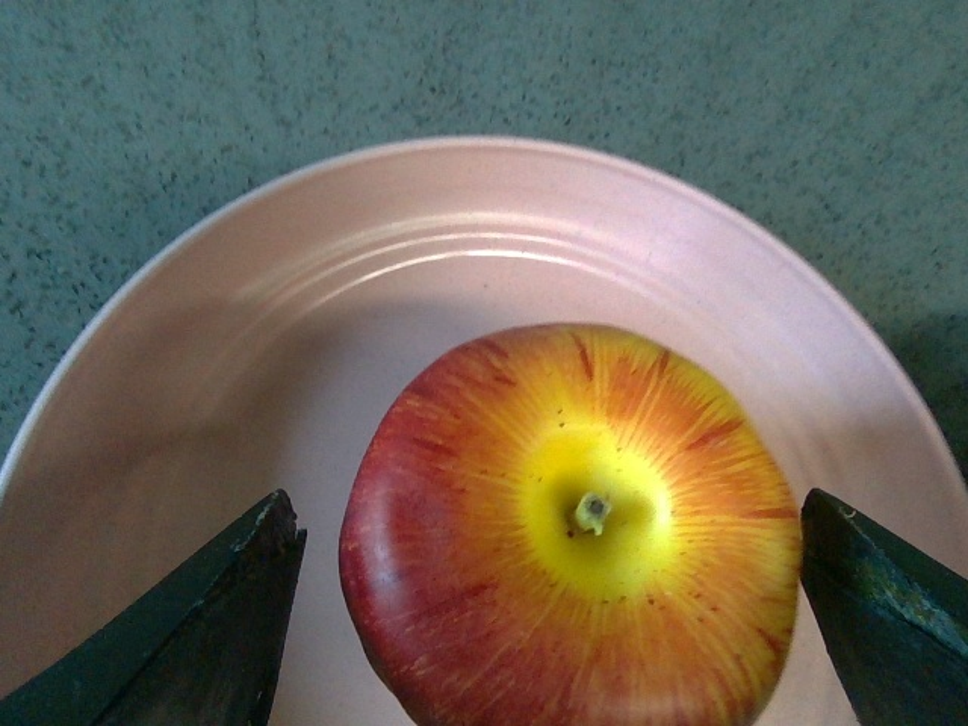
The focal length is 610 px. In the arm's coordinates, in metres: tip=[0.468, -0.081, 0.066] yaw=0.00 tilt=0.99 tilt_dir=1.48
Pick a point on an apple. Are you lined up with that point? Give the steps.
Apple: at (569, 528)
Going straight down, the gripper lands at: (536, 498)
Error right in the picture ≈ 0.000 m
Error up in the picture ≈ -0.009 m
Picture right, in the arm's axes = (cos(yaw), sin(yaw)) = (cos(0.00), sin(0.00)) = (1.000, 0.000)
Picture up, in the arm's axes = (-sin(yaw), cos(yaw)) = (0.000, 1.000)
Move = error right * picture right + error up * picture up = 0.000 * (1.000, 0.000) + (-0.009) * (0.000, 1.000) = (0.000, -0.009) m
New position = tip + move = (0.468, -0.081) + (0.000, -0.009) = (0.468, -0.090) m
Distance to move = sqrt(0.000^2 + (-0.009)^2) = 0.009 m
Lined up (within 0.02 m)? 0.009 < 0.02, so yes
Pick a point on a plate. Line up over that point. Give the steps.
Plate: at (227, 333)
Going straight down, the gripper lands at: (536, 498)
Error right in the picture ≈ -0.063 m
Error up in the picture ≈ 0.041 m
Picture right, in the arm's axes = (cos(yaw), sin(yaw)) = (cos(0.00), sin(0.00)) = (1.000, 0.000)
Picture up, in the arm's axes = (-sin(yaw), cos(yaw)) = (0.000, 1.000)
Move = error right * picture right + error up * picture up = -0.063 * (1.000, 0.000) + 0.041 * (0.000, 1.000) = (-0.063, 0.041) m
New position = tip + move = (0.468, -0.081) + (-0.063, 0.041) = (0.405, -0.040) m
Distance to move = sqrt((-0.063)^2 + 0.041^2) = 0.075 m
Already lined up (within 0.02 m)? 0.075 >= 0.02, so no
